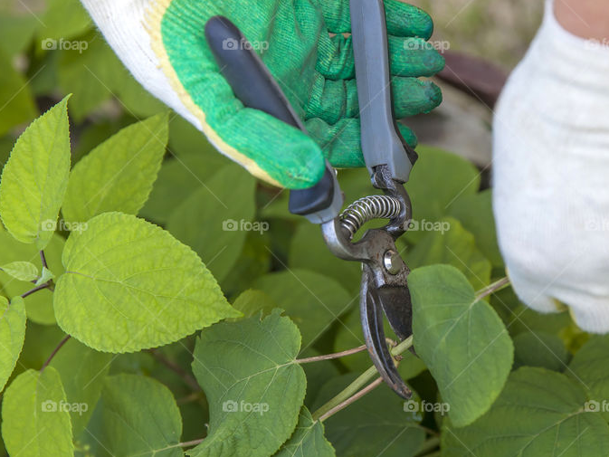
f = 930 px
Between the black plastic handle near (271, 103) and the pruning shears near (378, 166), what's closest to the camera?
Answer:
the black plastic handle
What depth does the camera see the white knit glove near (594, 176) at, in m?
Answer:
0.390 meters
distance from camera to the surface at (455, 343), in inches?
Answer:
16.3 inches
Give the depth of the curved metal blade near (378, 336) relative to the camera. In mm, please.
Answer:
430 millimeters
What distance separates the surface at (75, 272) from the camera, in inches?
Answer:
17.2 inches
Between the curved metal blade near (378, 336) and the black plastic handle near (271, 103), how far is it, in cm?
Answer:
11.6 centimeters
